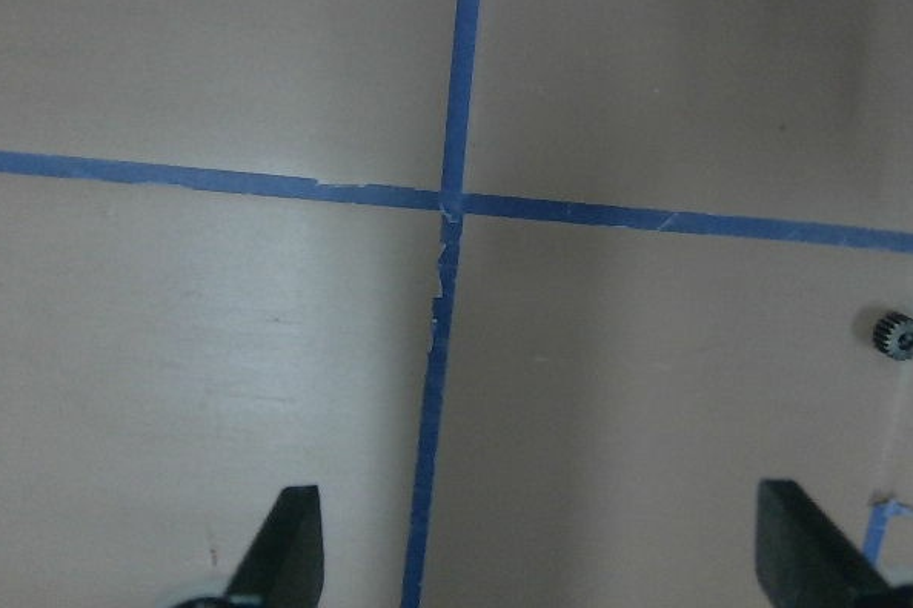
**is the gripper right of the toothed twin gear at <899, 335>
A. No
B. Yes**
A. No

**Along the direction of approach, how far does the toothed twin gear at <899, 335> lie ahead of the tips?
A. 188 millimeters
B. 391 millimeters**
A. 188 millimeters

